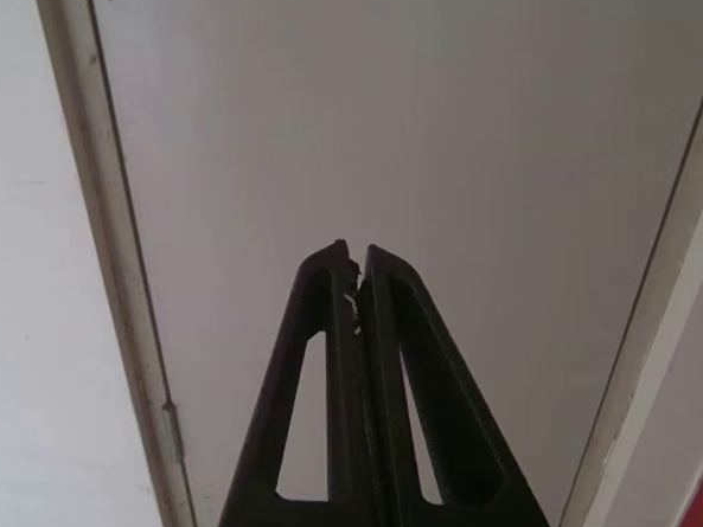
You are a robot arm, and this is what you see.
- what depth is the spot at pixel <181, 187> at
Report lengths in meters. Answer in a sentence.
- Along the camera's viewing axis, the spot at pixel <181, 187> is 0.708 meters out.
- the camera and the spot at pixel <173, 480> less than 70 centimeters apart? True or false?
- False.
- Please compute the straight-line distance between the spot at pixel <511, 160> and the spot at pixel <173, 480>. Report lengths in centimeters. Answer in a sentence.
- The direct distance between the spot at pixel <511, 160> and the spot at pixel <173, 480> works out to 59.0 centimeters.
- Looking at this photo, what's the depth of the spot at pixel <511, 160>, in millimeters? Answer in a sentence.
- The z-distance from the camera to the spot at pixel <511, 160> is 696 millimeters.
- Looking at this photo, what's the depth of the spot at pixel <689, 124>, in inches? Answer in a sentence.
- Looking through the camera, the spot at pixel <689, 124> is about 26.6 inches away.
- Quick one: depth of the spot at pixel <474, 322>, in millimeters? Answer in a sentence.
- Along the camera's viewing axis, the spot at pixel <474, 322> is 808 millimeters out.
